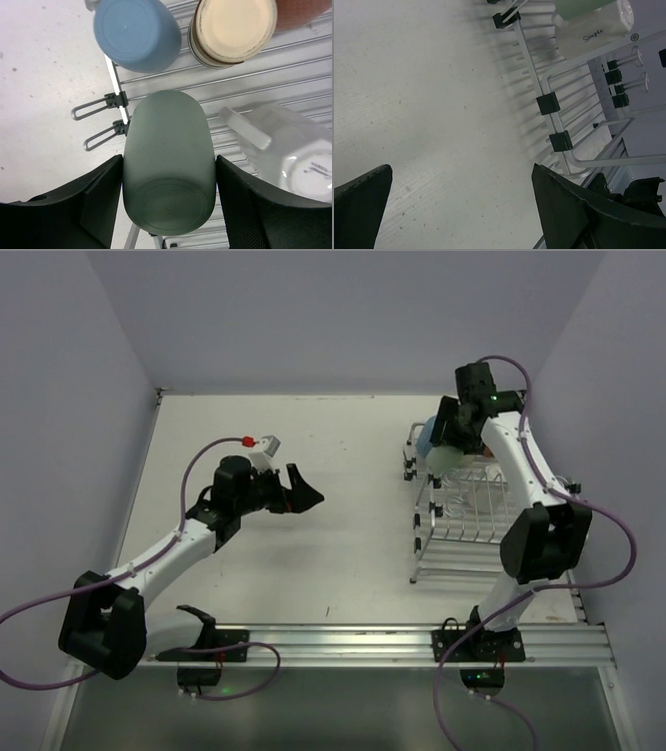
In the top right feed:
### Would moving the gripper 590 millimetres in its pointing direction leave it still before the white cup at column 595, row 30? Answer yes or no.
No

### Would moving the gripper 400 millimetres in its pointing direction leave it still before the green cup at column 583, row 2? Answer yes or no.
No

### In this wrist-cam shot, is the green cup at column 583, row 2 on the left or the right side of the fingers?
right

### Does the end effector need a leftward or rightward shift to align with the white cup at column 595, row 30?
right

